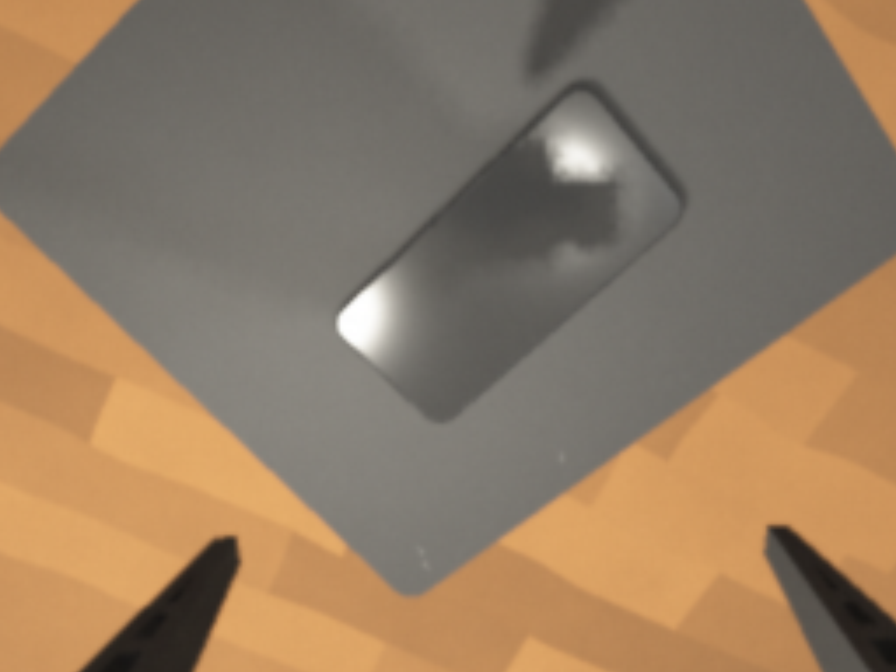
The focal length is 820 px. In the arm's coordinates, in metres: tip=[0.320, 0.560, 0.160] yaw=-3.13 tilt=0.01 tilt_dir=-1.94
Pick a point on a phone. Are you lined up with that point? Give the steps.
Phone: pixel (512, 257)
Where the gripper would land: (493, 296)
Gap right in the image ≈ 0.008 m
Gap up in the image ≈ 0.017 m
Image right, in the arm's axes = (cos(yaw), sin(yaw)) = (cos(-3.13), sin(-3.13)) = (-1.000, -0.012)
Image up, in the arm's axes = (-sin(yaw), cos(yaw)) = (0.012, -1.000)
Move = gap right × image right + gap up × image up = 0.008 × (-1.000, -0.012) + 0.017 × (0.012, -1.000) = (-0.008, -0.017) m
New position = tip + move = (0.320, 0.560) + (-0.008, -0.017) = (0.312, 0.543) m
Distance to move = √((-0.008)² + (-0.017)²) = 0.019 m
Lined up (within 0.02 m)? 0.019 < 0.02, so yes
